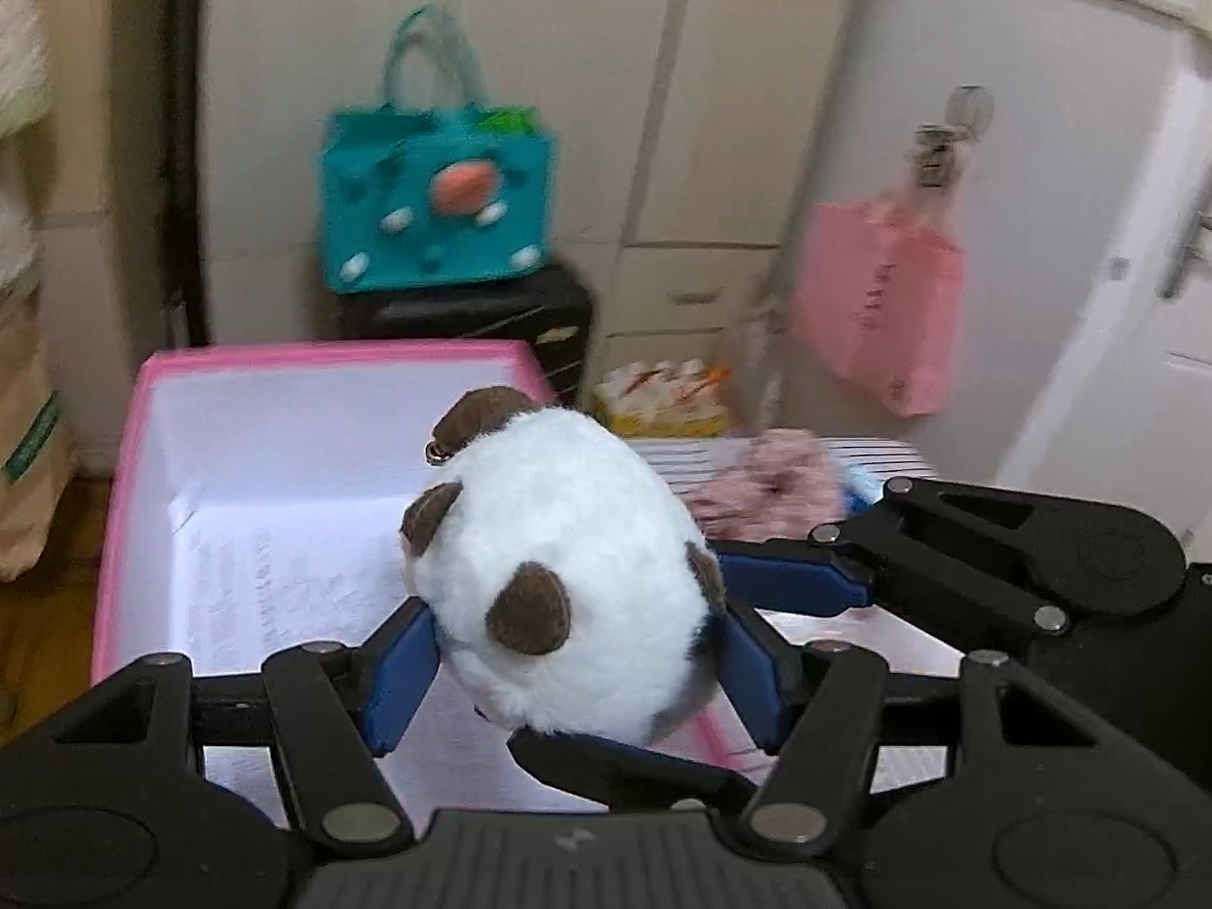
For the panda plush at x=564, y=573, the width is 6.8 cm.
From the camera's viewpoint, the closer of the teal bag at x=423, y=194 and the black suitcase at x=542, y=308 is the teal bag.
